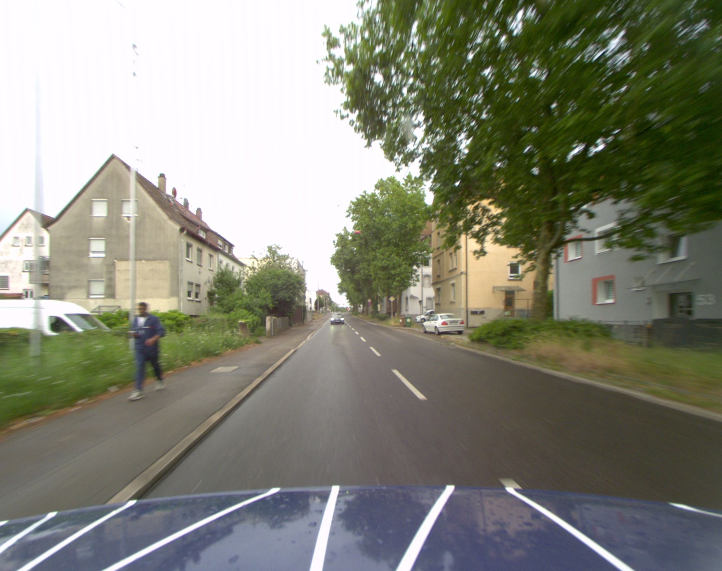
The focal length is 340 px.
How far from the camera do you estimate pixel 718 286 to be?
1406 centimetres

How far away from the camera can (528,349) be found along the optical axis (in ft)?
33.3

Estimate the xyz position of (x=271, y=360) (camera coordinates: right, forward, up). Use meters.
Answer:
(-3.06, 11.10, -2.55)

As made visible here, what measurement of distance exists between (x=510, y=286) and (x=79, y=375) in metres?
33.2

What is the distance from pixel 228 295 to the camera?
82.3ft

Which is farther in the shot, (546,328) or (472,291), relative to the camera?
(472,291)

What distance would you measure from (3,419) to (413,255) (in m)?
37.9

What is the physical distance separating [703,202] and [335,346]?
12748mm

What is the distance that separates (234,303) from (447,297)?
2265 cm

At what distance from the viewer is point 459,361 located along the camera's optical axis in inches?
428

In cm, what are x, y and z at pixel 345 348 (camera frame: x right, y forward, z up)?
(-75, 1518, -289)

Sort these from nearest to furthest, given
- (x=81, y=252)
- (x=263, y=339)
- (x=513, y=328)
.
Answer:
(x=513, y=328), (x=263, y=339), (x=81, y=252)

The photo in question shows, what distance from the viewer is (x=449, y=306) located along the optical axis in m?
36.6

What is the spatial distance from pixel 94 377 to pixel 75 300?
20579mm

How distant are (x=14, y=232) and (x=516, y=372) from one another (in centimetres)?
4550

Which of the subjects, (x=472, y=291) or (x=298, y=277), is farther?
(x=472, y=291)

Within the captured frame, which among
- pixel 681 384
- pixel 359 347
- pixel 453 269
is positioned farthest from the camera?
pixel 453 269

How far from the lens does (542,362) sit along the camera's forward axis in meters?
9.11

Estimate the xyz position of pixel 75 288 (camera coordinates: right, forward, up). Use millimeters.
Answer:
(-19503, 21798, -225)

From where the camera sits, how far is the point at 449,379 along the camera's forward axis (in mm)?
8108

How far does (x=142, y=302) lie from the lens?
872 inches

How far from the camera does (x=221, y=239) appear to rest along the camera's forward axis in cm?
3355

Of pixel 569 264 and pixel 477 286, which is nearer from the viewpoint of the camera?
pixel 569 264
